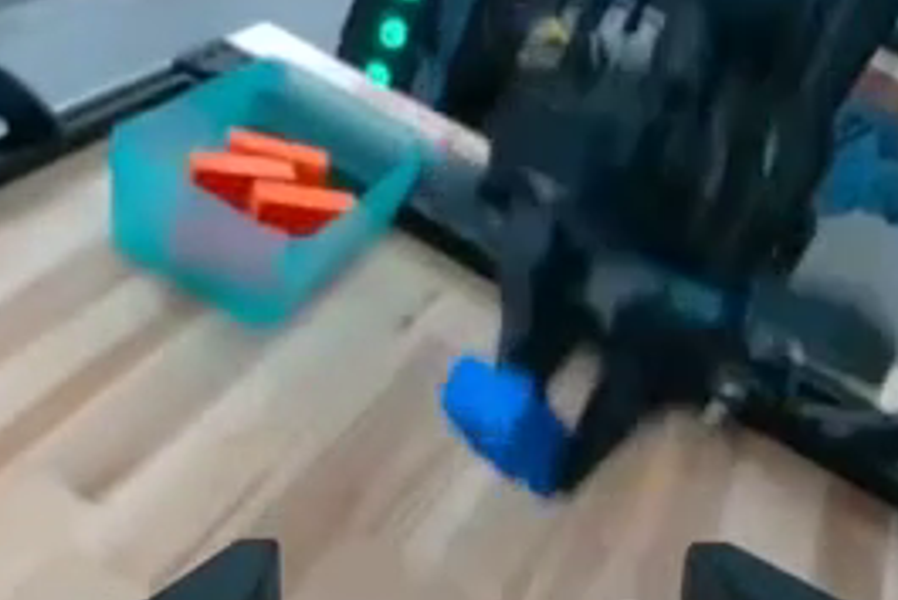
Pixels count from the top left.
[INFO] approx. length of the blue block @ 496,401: 51 millimeters
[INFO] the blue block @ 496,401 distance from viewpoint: 372 millimeters
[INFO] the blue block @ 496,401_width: 30 millimeters
